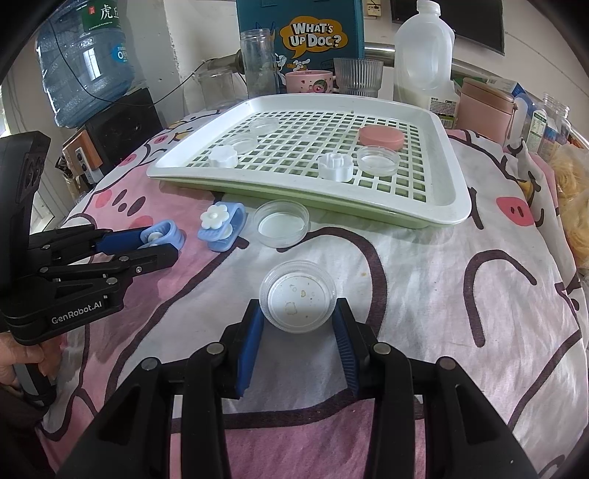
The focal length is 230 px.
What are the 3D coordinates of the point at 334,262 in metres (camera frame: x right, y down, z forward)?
(0.024, 0.009, 0.141)

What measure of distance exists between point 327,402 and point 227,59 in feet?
2.361

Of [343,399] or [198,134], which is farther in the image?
[198,134]

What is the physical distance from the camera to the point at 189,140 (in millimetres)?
250

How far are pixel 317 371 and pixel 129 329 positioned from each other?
0.426 feet

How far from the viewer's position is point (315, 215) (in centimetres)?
17.0

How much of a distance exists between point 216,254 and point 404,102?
1.189 ft

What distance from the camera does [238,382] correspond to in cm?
6.3

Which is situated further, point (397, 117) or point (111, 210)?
point (397, 117)

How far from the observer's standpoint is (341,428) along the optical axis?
78 millimetres

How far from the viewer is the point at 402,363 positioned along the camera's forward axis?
0.064 meters

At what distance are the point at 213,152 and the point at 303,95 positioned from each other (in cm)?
20.3

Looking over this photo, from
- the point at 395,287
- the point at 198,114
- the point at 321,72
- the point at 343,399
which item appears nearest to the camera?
the point at 343,399

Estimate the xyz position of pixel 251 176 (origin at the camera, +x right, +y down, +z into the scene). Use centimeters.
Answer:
(-3.2, -5.1, 15.5)

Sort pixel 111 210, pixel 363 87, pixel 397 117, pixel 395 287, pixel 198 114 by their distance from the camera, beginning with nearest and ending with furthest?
pixel 395 287
pixel 111 210
pixel 397 117
pixel 363 87
pixel 198 114

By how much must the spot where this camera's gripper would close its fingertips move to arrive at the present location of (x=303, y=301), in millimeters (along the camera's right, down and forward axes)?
(2, -8, -11)

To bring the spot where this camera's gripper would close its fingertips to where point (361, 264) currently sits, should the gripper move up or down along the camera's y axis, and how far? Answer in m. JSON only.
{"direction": "up", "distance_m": 0.026}

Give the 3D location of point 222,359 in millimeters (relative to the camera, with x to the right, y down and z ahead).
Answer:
(-26, 39, 69)

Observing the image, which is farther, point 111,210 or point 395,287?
point 111,210

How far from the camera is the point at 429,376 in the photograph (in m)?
0.061

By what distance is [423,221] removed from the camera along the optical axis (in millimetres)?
119

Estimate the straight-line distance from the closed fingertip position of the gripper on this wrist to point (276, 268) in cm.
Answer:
2.8

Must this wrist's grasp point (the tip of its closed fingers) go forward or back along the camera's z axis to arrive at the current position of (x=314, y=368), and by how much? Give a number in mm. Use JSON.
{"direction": "back", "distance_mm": 29}

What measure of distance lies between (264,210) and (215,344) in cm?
11.7

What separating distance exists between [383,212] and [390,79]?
1.227ft

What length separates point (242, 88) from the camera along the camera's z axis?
20.01 inches

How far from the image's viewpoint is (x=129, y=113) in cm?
37.5
